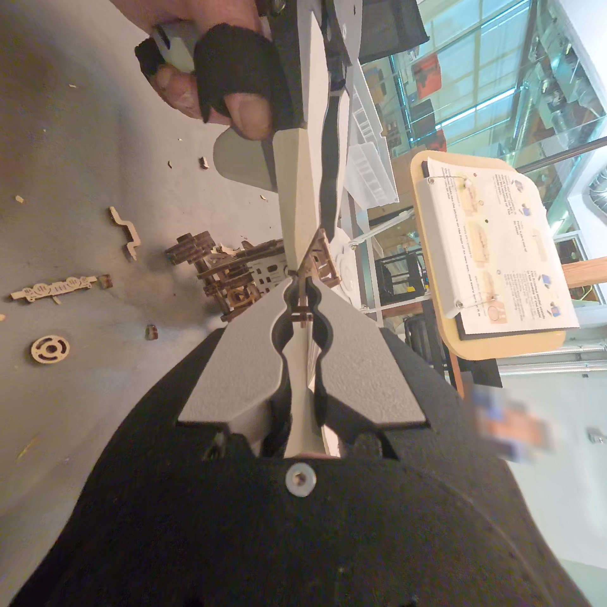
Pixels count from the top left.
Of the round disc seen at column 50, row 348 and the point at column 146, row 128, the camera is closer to the round disc seen at column 50, row 348.
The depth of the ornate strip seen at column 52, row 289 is 12 cm.
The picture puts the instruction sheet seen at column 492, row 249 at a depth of 40 cm.
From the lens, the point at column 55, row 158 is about 14 cm away.
